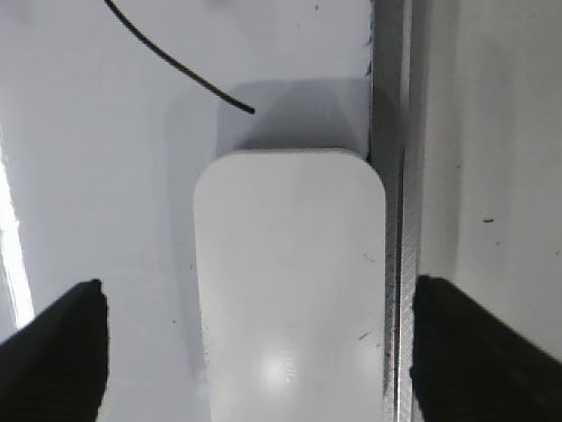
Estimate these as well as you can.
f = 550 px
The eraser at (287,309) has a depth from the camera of 0.186 m.
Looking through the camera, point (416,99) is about 0.188 m away.
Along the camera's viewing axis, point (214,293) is 0.189 m out.
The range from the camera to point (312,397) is 0.197 m.
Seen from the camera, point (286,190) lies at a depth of 0.174 m.
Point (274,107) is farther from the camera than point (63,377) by 0.103 m.
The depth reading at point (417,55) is 0.185 m.
